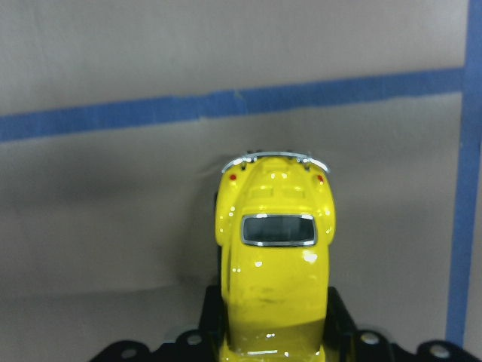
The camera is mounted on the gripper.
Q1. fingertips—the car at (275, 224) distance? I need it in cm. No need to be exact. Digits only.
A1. 6

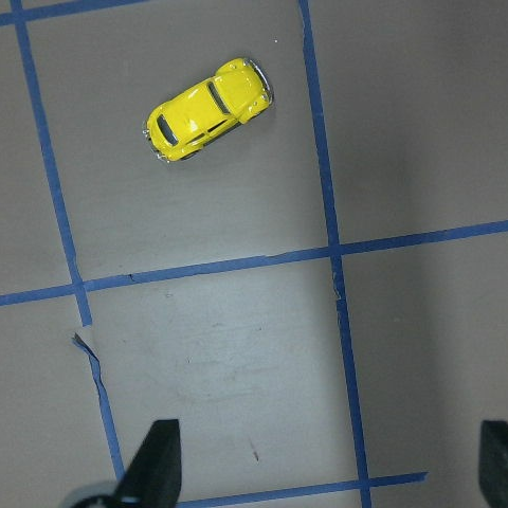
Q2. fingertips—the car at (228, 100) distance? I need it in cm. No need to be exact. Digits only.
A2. 31

